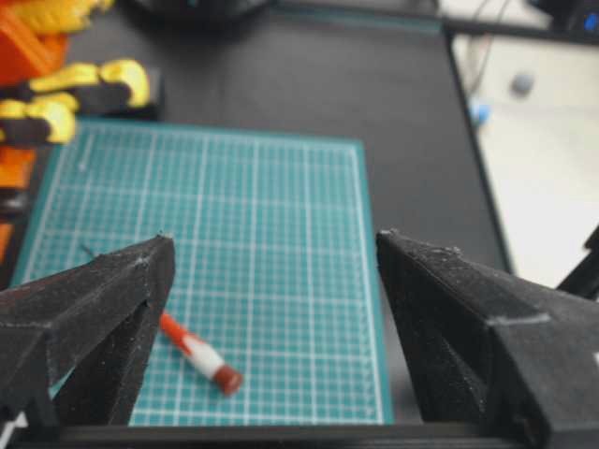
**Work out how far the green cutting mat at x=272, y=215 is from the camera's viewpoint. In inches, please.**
21.7 in

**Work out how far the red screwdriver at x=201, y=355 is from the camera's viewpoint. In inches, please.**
17.3 in

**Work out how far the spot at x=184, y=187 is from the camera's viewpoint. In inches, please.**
22.0 in

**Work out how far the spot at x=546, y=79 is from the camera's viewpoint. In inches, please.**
106.7 in

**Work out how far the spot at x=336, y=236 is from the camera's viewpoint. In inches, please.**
21.5 in

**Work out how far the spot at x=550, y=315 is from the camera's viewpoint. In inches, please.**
3.9 in

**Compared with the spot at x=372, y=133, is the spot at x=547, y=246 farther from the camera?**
Yes

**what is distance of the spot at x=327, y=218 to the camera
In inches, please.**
22.0 in

